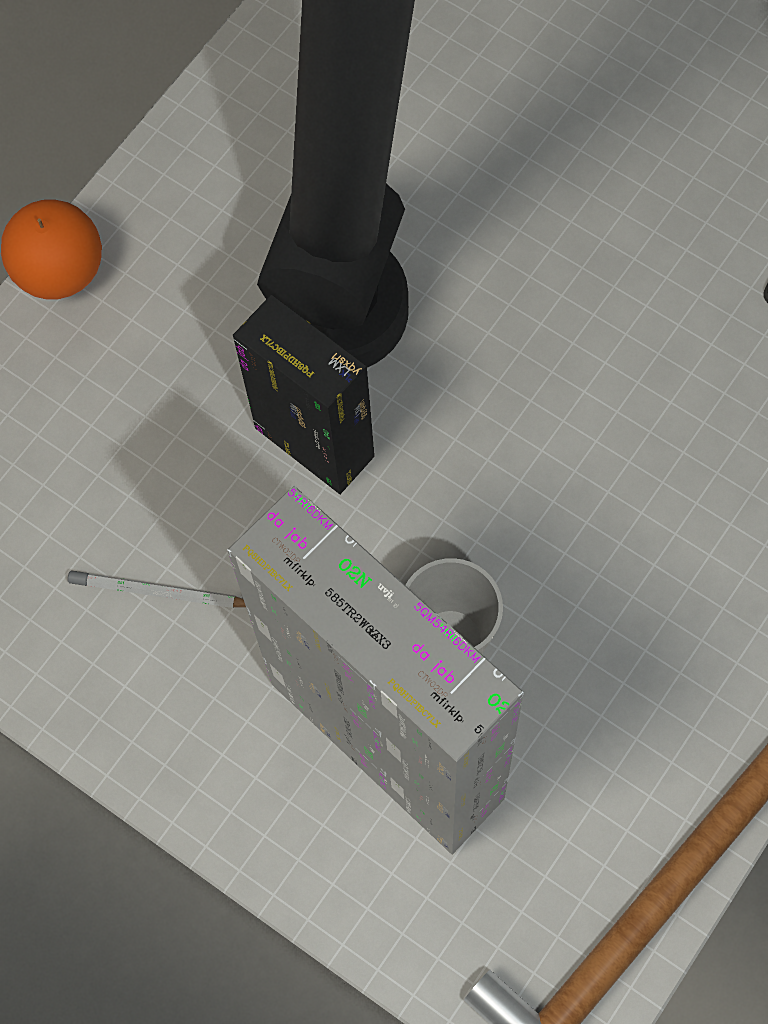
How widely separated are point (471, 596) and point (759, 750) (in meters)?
0.23

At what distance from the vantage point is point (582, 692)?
128.2 centimetres

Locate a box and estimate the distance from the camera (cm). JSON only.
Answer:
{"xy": [378, 669], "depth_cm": 98.5}

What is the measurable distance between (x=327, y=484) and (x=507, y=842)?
0.30 metres

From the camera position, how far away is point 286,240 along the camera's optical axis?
1259 millimetres

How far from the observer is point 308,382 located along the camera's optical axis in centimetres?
119.4

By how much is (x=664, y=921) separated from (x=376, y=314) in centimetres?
48.9

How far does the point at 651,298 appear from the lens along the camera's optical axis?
4.558ft

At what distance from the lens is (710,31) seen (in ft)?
4.83

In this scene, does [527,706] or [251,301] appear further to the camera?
[251,301]

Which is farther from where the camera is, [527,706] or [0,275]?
[0,275]

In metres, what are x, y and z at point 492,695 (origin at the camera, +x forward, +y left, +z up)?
(0.978, -0.059, -0.100)

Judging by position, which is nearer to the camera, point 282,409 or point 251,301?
point 282,409

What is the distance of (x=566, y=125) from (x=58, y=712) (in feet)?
2.01

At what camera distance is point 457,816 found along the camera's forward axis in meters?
1.12

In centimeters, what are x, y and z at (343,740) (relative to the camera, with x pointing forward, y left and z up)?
(122.7, 2.8, -15.6)

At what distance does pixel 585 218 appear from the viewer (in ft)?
4.64

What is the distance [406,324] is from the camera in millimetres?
1382
